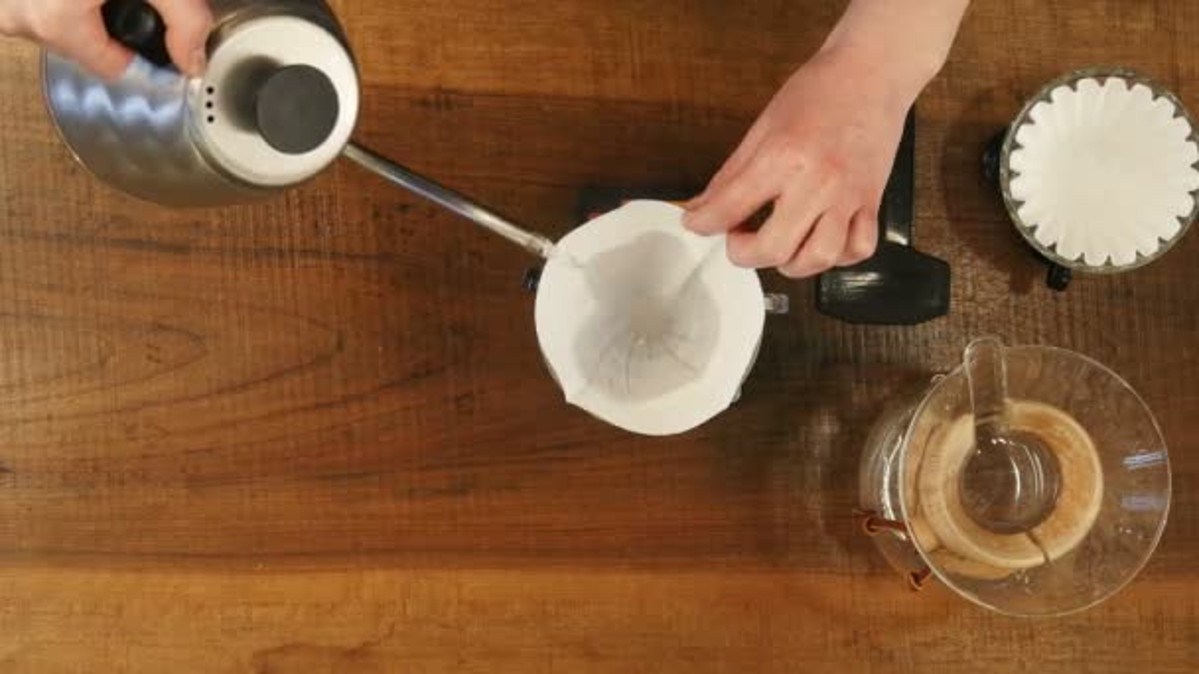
Q1. What gripper opening do I need for the kettle lid at [275, 99]?
1. 0.043 m
2. 0.025 m
3. 0.015 m
4. 0.074 m
A1. 4. 0.074 m

Q2. is the glass carafe at [1050, 491] over 0.08 m wide
1. No
2. Yes
A2. 2. Yes

Q3. Depth comparison between the glass carafe at [1050, 491] and the kettle lid at [275, 99]: which is farther?
1. the glass carafe
2. the kettle lid
A3. 1. the glass carafe

Q4. Please compute the straight-line distance between the glass carafe at [1050, 491] and the kettle lid at [275, 99].
1. 0.739 m
2. 0.324 m
3. 0.489 m
A4. 3. 0.489 m

